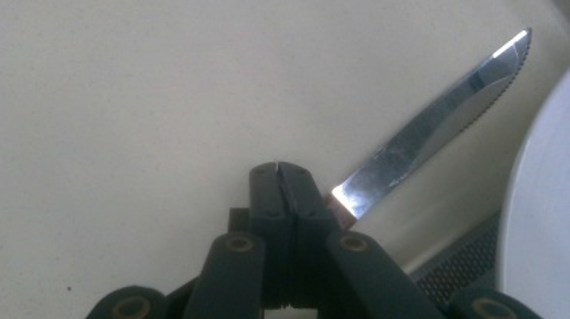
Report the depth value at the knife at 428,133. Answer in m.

Roughly 0.13 meters.

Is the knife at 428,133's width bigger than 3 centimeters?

no

